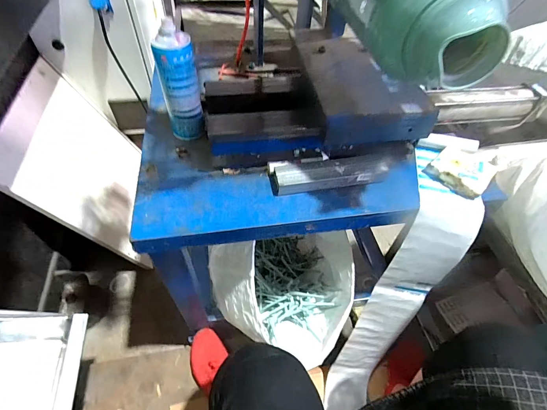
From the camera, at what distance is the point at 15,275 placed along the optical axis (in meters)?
0.827

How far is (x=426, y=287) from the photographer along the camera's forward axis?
2.038 ft

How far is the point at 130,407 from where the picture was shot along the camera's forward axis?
76.5 centimetres

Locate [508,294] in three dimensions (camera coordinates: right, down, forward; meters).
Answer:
(0.820, 0.313, 1.056)

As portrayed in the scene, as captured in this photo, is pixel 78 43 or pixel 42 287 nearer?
pixel 42 287

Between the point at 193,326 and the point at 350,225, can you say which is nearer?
the point at 350,225

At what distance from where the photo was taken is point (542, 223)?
0.462 metres

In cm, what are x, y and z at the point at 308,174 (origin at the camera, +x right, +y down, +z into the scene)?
(6.1, -5.2, 52.5)

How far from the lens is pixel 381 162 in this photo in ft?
1.819

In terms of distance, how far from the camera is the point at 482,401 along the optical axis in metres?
0.393

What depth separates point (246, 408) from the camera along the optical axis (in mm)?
378

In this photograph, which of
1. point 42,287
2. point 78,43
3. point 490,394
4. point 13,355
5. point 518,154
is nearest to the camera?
point 490,394

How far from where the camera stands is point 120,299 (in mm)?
1092

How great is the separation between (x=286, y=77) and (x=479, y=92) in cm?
43.7

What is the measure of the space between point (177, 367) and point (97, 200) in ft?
1.953

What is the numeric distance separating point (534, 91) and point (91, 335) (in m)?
1.372

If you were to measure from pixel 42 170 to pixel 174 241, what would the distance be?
0.639 meters

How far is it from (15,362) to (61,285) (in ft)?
1.002

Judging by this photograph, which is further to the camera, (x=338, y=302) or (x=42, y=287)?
(x=42, y=287)

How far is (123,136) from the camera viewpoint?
4.166 ft

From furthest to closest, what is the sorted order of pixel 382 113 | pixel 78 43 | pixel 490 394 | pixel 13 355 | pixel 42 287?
pixel 78 43 > pixel 42 287 > pixel 13 355 > pixel 382 113 > pixel 490 394

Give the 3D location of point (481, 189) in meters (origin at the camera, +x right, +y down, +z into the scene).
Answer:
(0.364, -0.028, 0.532)

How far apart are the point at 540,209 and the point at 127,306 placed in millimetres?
1168
